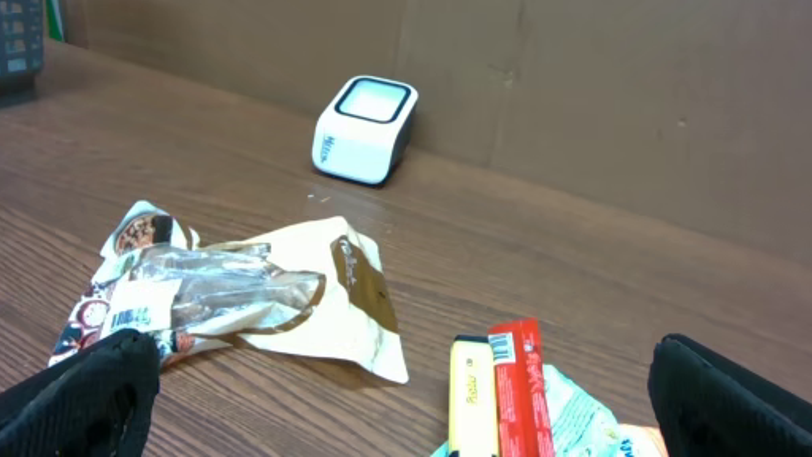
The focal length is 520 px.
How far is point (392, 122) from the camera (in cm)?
56.0
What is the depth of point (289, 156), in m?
0.61
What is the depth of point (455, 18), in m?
0.61
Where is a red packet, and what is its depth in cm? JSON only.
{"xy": [514, 337], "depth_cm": 32.7}
